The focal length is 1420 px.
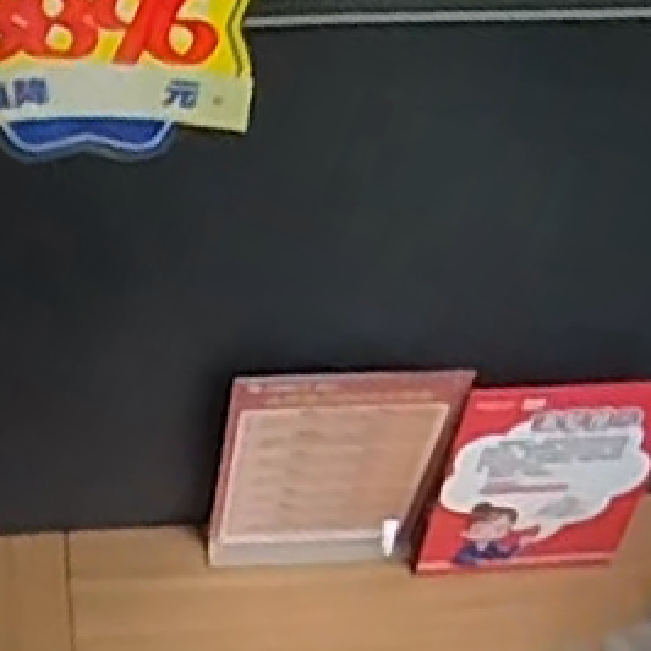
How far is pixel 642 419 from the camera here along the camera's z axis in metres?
1.350

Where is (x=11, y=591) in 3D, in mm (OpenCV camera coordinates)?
(-326, 274, 1437)

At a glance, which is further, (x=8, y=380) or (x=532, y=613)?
(x=532, y=613)

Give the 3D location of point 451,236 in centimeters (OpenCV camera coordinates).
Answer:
(9.5, -6.6, 111.3)

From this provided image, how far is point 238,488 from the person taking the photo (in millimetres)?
1404

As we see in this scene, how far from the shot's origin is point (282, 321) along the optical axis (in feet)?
4.028

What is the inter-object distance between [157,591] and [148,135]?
0.853 metres

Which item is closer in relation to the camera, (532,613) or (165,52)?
(165,52)

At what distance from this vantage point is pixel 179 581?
58.02 inches

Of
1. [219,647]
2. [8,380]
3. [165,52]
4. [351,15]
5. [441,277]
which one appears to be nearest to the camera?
[165,52]

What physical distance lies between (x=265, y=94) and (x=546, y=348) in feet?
1.254

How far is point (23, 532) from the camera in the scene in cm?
145.8

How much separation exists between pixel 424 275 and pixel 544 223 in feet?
0.379

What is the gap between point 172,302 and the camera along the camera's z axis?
121.2cm

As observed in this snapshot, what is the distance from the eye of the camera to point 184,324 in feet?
4.040

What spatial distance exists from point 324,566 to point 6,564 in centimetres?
33.8

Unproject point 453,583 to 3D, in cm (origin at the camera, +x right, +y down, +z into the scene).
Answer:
(13.7, 27.3, 150.1)

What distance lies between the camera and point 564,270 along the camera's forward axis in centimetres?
114.0

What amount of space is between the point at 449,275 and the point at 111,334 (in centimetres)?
30.3

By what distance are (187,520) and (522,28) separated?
691 mm

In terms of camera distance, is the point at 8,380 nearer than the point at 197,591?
Yes

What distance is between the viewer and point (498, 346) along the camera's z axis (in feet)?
4.072

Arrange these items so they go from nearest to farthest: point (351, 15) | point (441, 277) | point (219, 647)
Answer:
point (351, 15), point (441, 277), point (219, 647)
